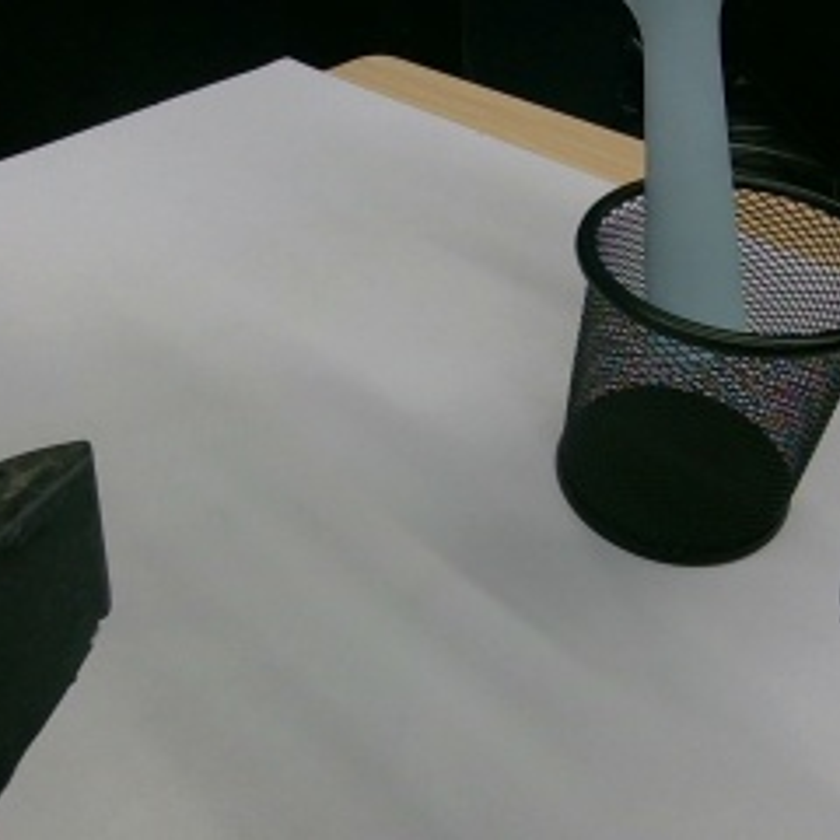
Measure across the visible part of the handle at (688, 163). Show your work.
Physical span ≈ 2.5 cm
Endpoints: (645, 167), (729, 160)
Apparent span = √((729 - 645)² + (167 - 160)²) = 84 px
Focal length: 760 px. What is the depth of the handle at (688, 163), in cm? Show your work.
Depth = focal length · physical span / apparent span = 760 · 2.5 / 84 = 22.6 cm
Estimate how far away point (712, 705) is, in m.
0.22
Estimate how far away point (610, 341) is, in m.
0.21
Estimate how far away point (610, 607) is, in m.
0.24
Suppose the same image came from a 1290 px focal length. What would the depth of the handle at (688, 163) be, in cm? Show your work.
Depth = focal length · physical span / apparent span = 1290 · 2.5 / 84 = 38.4 cm
